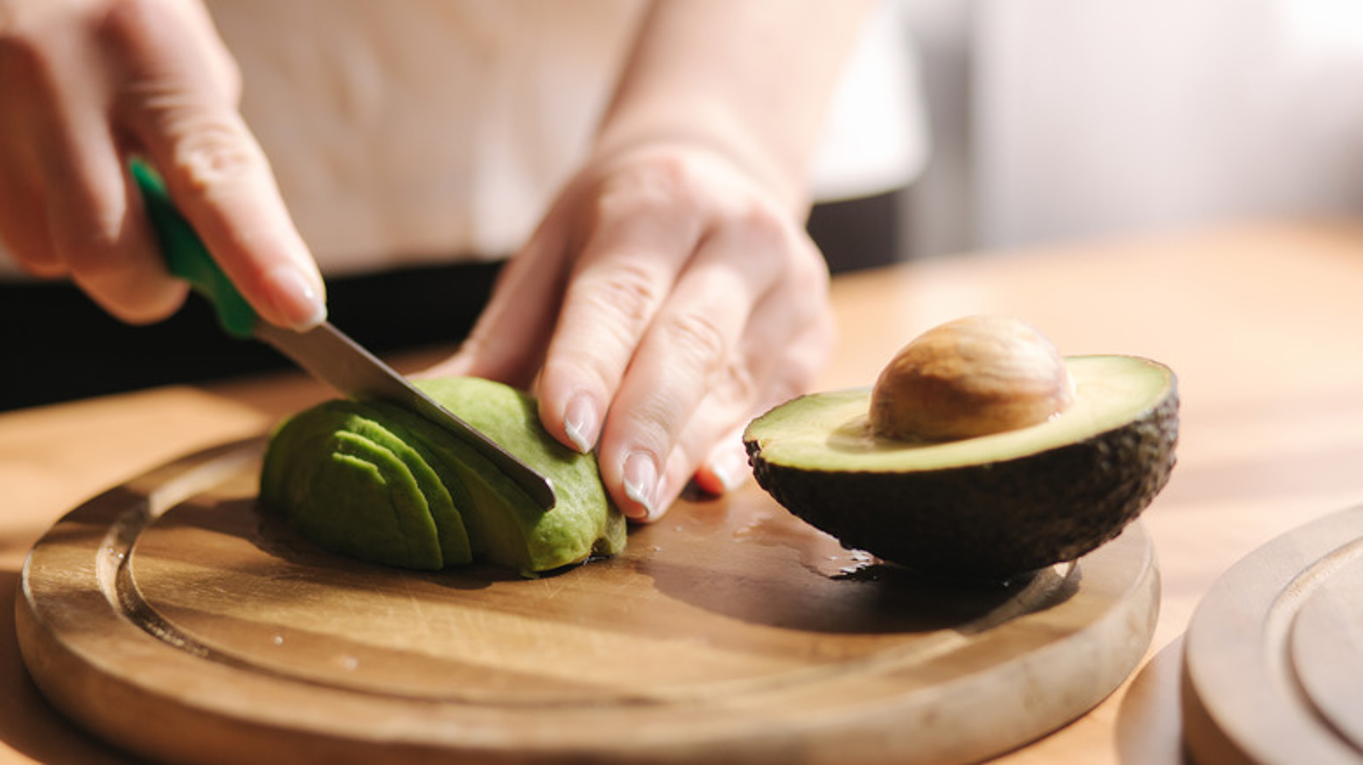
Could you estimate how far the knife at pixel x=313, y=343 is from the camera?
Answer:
approx. 530 mm
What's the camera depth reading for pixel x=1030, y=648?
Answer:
approx. 429 mm
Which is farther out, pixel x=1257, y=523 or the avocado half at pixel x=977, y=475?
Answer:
pixel x=1257, y=523
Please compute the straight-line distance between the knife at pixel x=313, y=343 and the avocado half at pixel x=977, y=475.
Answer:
approx. 194 mm
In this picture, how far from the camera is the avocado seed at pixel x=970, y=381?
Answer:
approx. 447 mm
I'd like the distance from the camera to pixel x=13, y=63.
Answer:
approx. 544 mm
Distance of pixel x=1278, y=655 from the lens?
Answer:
approx. 423 mm
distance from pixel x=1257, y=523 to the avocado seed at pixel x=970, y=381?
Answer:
approx. 138 mm
